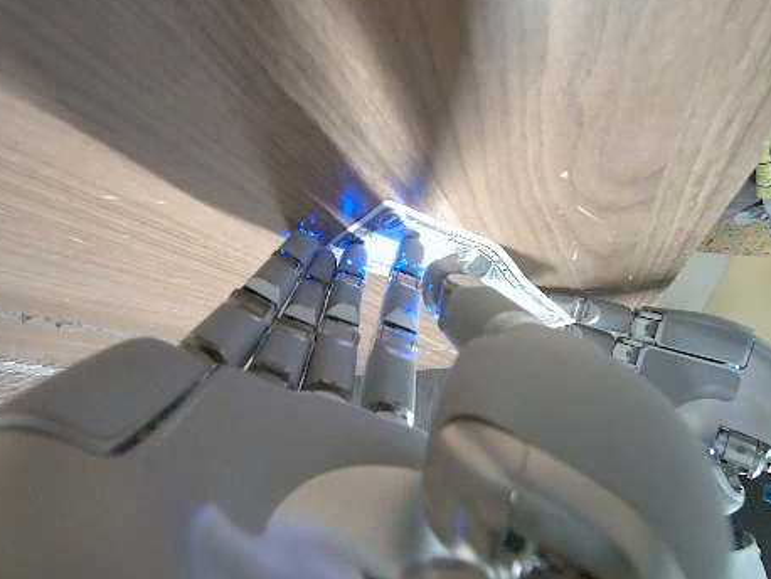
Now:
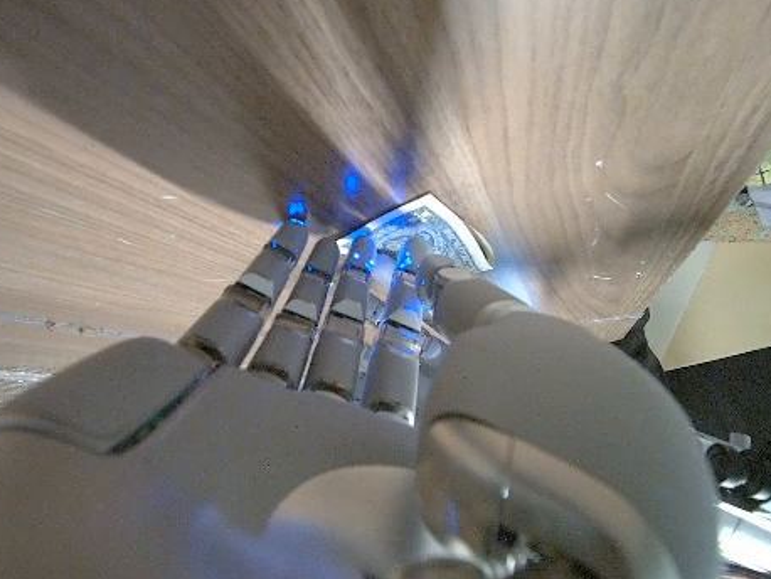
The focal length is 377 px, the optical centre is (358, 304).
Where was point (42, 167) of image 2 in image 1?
out of view
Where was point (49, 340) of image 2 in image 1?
[30, 334]
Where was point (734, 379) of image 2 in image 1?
hidden
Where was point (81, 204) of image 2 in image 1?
[22, 201]
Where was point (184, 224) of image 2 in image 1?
[134, 225]
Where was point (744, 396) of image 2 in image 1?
hidden
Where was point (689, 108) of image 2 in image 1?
[654, 118]
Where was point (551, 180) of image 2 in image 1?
[515, 191]
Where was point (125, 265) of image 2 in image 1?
[85, 263]
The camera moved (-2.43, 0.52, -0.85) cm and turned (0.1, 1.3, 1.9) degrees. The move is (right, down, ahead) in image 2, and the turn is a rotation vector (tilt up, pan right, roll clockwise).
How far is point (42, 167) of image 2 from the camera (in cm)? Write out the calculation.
Match in image 1: out of view, so can't triangulate
Depth by eye ~ 13.3 cm
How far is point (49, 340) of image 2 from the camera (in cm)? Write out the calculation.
Match in image 1: (30, 334)
Lens distortion: small
Without the rotation = (30, 334) rotated by (-0.1, -1.3, -1.9) degrees = (16, 347)
Shift in x = 16 - 49 = -33 px
Pixels from centre = 16 - 358 = -342 px
Depth = (focal length * move right - pixels from centre * move ahead) / shift = (377 * (-2.43) - (-342) * (-0.85)) / (-33) = (-916.11 - 290.7) / (-33) = -1206.81 / (-33) = 36.6 cm
